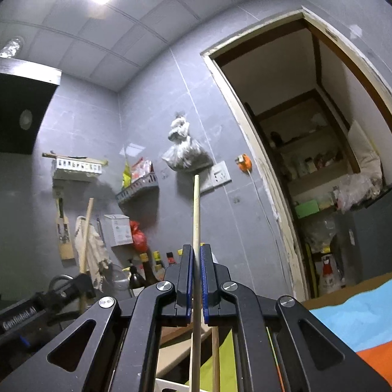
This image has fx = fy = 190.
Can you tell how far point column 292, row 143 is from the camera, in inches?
67.6 inches
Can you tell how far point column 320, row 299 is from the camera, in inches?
13.5 inches
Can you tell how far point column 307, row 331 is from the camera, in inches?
1.9 inches
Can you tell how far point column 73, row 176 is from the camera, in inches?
30.1 inches
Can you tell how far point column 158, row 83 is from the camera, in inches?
40.8 inches
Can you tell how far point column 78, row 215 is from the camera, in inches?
30.3 inches
